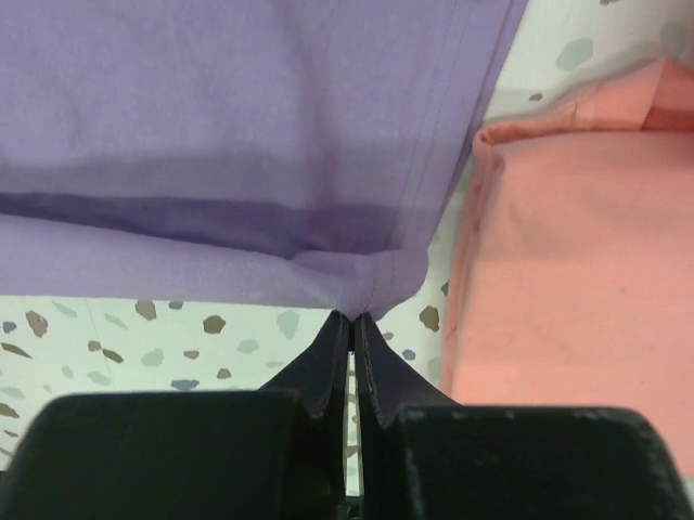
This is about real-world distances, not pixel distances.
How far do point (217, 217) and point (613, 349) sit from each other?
20.5cm

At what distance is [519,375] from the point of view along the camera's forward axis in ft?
0.706

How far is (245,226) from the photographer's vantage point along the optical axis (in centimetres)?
20.8

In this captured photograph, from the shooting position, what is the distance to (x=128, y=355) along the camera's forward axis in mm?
266

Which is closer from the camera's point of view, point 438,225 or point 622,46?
point 622,46

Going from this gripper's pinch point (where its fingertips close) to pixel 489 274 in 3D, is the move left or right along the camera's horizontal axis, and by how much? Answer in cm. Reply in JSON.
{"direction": "right", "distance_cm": 5.8}

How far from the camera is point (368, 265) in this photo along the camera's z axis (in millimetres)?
145

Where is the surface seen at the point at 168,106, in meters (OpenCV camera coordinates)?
(-0.079, -0.068, 0.179)

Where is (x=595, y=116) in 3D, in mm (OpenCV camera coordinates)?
(94, -59, 164)

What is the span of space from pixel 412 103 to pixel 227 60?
0.252ft

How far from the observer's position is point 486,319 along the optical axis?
196 millimetres

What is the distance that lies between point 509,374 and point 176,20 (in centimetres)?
21.6

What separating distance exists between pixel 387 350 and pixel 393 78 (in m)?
0.119

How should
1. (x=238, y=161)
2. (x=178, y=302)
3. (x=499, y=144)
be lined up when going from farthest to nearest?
(x=178, y=302)
(x=238, y=161)
(x=499, y=144)

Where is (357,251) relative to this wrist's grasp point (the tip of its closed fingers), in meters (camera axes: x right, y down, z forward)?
(0.002, -0.025, 0.066)

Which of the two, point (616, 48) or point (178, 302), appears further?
point (178, 302)

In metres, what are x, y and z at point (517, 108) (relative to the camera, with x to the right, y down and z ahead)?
(0.069, -0.067, 0.180)

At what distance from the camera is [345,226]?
0.684ft

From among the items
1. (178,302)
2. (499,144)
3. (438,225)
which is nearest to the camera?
(499,144)

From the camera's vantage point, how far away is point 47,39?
16.6cm

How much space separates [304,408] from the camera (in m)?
0.041

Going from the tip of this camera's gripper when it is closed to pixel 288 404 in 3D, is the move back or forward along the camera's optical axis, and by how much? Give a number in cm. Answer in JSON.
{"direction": "back", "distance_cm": 11.3}

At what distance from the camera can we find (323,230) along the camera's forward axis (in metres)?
0.208

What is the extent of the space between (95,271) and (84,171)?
5.0cm

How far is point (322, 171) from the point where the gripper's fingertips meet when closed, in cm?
7.7

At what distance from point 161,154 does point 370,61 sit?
101 millimetres
